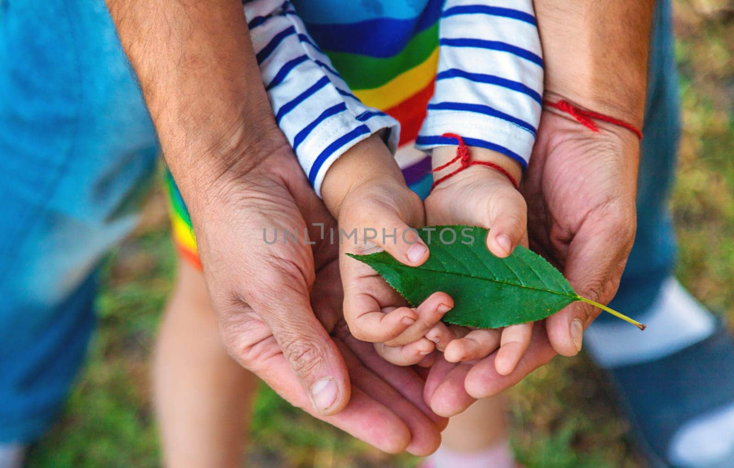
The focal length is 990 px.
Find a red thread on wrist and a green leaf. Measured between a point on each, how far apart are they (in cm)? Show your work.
Red thread on wrist: at (591, 115), depth ≈ 58.8 cm
Green leaf: at (479, 278), depth ≈ 51.0 cm
Gap in the image plane ≈ 11.9 cm
Depth gap = 58.8 − 51.0 = 7.8 cm
Straight-line distance = √(gap in the image plane² + depth gap²) = √(11.9² + 7.8²) = 14.2 cm
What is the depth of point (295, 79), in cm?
56.5
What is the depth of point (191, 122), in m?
0.540
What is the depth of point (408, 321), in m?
0.488
